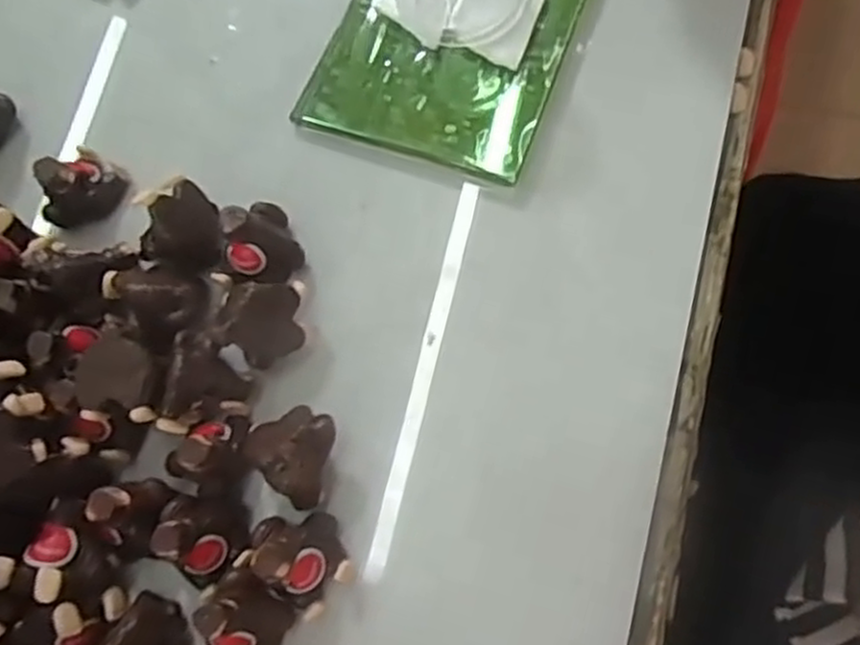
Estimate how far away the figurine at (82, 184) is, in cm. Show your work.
Edge pixels: (35, 180), (130, 180)
Physical size: about 2.7 cm
Size in pixels = 130 - 35 = 95 px
Focal length: about 750 px
Distance = focal length * physical size / size in pixels = 750 * 2.7 / 95 = 21.3 cm
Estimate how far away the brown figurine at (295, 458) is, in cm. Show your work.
Edge pixels: (301, 405), (301, 512)
Physical size: about 2.6 cm
Size in pixels = 512 - 405 = 107 px
Distance = focal length * physical size / size in pixels = 750 * 2.6 / 107 = 18.2 cm
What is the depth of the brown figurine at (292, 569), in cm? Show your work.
Edge pixels: (260, 521), (343, 580)
Physical size: about 2.4 cm
Size in pixels = sqrt((343 - 260)^2 + (580 - 521)^2) = 102 px
Distance = focal length * physical size / size in pixels = 750 * 2.4 / 102 = 17.6 cm
